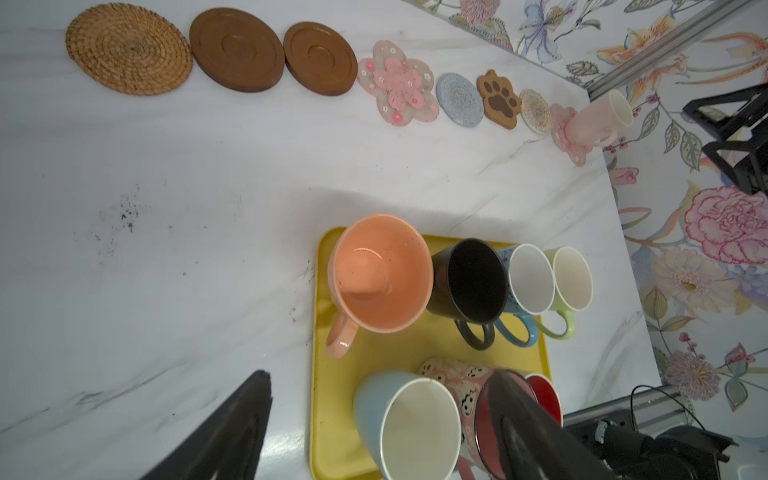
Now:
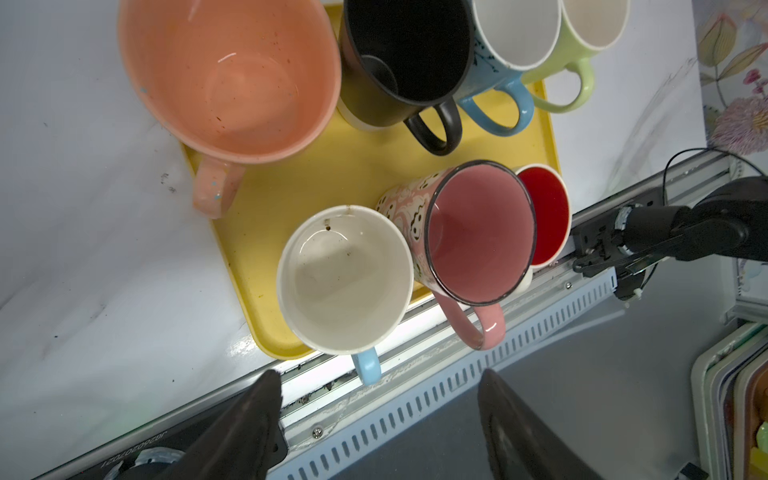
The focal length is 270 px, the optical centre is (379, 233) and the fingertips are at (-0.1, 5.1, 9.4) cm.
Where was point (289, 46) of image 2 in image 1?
[395, 254]
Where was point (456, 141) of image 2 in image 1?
[489, 343]
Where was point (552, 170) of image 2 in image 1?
[547, 380]
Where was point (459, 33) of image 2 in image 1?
[500, 289]
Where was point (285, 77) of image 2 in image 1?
[385, 267]
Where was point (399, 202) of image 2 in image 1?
[448, 378]
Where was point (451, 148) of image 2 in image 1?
[485, 347]
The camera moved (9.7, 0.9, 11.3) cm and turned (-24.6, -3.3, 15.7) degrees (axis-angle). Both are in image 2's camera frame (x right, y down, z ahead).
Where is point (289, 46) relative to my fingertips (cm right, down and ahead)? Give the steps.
Same point in image 1: (395, 254)
Lens distortion: small
Corrected for the turn = (395, 254) rotated by (24.6, 3.3, -15.7) degrees = (401, 127)
Shift in x = 401 - 289 = 112 px
Pixels from centre = 401 - 379 = 22 px
Depth = (focal length * move right - pixels from centre * move ahead) / shift = (270 * 9.7 - 22 * 11.3) / 112 = (2619 - 248.6) / 112 = 2370.4 / 112 = 21.2 cm
Right of the camera ≈ -7.1 cm
Down from the camera ≈ -13.8 cm
Offset = (right, down, depth) - fingertips = (-7.1, -13.8, 21.2) - (-0.1, 5.1, 9.4) = (-7.0, -18.9, 11.8) cm
Between the fingers? no
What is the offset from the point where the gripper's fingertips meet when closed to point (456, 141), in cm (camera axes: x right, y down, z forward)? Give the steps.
Same point in image 1: (489, 343)
Lens distortion: small
Corrected for the turn = (489, 343) rotated by (24.6, 3.3, -15.7) degrees = (511, 190)
Shift in x = 511 - 456 = 55 px
Pixels from centre = 511 - 379 = 132 px
Depth = (focal length * move right - pixels from centre * move ahead) / shift = (270 * 9.7 - 132 * 11.3) / 55 = (2619 - 1491.6) / 55 = 1127.4 / 55 = 20.5 cm
Right of the camera ≈ 5.8 cm
Down from the camera ≈ -6.6 cm
Offset = (right, down, depth) - fingertips = (5.8, -6.6, 20.5) - (-0.1, 5.1, 9.4) = (5.9, -11.7, 11.1) cm
Between the fingers? no
